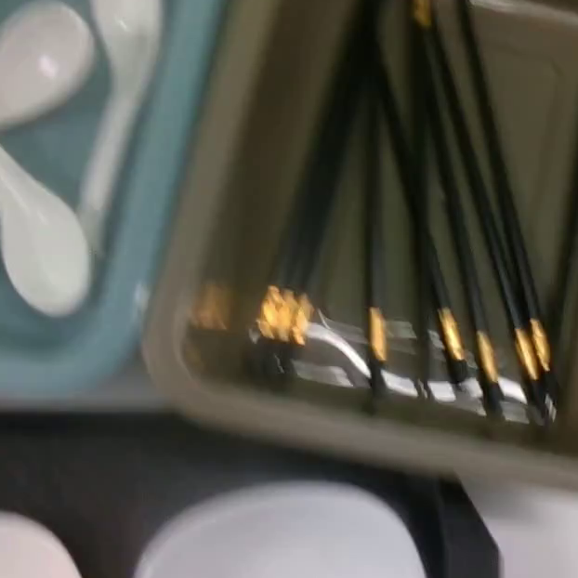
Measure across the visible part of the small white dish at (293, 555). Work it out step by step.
Actual span ≈ 12.1 cm
Opposite edges: (144, 554), (417, 554)
Apparent span = 417 − 144 = 273 px
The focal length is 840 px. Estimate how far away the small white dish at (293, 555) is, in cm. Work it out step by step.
Distance from the camera = focal length × actual span / apparent span = 840 × 12.1 / 273 = 37.2 cm
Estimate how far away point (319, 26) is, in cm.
42.5
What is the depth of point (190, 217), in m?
0.320
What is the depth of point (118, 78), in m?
0.405
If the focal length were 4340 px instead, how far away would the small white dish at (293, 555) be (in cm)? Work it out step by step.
Distance from the camera = focal length × actual span / apparent span = 4340 × 12.1 / 273 = 192.4 cm
